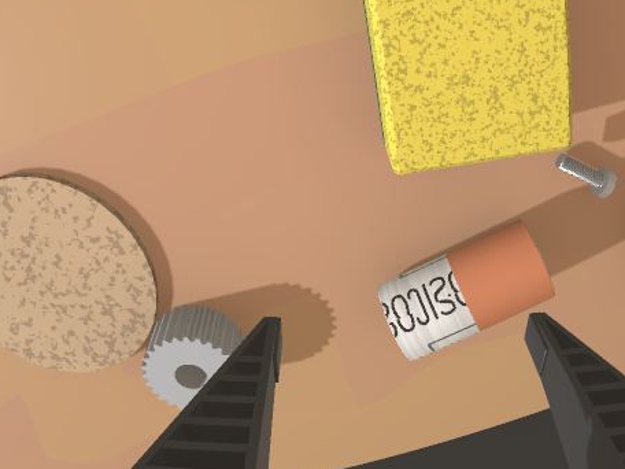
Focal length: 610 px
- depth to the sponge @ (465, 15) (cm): 17
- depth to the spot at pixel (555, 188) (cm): 22
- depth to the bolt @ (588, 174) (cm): 21
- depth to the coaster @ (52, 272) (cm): 24
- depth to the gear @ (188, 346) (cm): 23
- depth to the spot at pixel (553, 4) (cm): 16
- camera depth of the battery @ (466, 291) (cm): 21
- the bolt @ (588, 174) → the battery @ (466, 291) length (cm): 7
